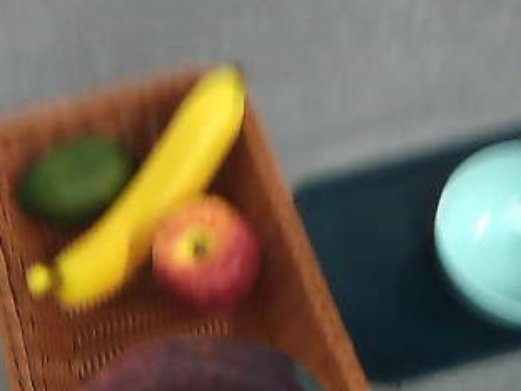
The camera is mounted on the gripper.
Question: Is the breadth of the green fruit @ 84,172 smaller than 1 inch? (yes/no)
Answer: no

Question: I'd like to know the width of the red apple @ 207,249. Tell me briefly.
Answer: Around 2.7 inches, I'd say.

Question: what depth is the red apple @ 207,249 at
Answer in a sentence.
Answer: I'd say 17.9 inches.

